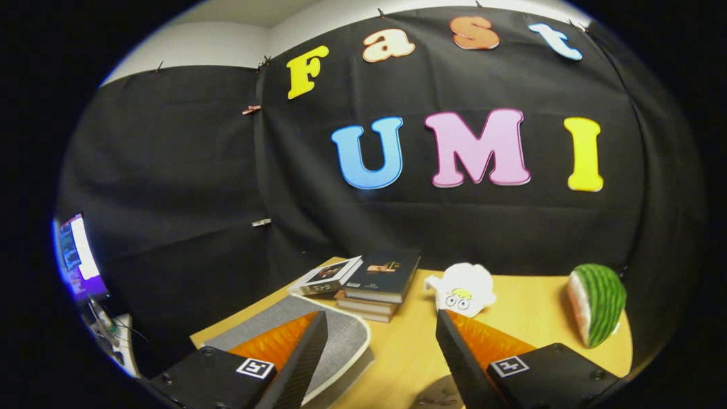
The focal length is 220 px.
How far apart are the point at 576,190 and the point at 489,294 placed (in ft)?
1.80

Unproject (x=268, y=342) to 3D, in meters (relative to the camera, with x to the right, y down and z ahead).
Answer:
(-0.055, 0.083, 0.092)

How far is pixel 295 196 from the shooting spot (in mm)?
1203

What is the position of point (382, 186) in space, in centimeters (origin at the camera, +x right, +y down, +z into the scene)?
(7.9, -8.6, 93.2)

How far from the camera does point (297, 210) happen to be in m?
1.22

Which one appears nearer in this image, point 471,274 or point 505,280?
point 471,274

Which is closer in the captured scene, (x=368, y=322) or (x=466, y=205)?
(x=368, y=322)

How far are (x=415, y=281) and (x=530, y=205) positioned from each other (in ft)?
1.70

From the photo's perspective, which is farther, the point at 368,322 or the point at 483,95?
the point at 483,95

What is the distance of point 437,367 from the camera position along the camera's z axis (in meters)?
0.33

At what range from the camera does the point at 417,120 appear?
2.593 feet

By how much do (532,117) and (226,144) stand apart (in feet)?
4.93

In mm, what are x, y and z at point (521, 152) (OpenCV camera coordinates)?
(534, -221, 618)

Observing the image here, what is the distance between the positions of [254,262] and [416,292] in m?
0.94

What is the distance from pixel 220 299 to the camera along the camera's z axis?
892mm

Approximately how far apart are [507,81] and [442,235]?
0.74 meters

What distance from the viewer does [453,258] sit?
82.4cm

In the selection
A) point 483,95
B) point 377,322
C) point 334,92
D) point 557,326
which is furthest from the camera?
point 334,92

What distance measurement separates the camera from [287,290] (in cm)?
72.8

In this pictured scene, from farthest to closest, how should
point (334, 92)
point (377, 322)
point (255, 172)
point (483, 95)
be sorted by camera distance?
point (255, 172), point (334, 92), point (483, 95), point (377, 322)

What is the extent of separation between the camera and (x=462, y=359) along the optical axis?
7.6cm

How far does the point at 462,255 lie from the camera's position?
801mm

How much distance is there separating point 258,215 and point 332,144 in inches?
25.91
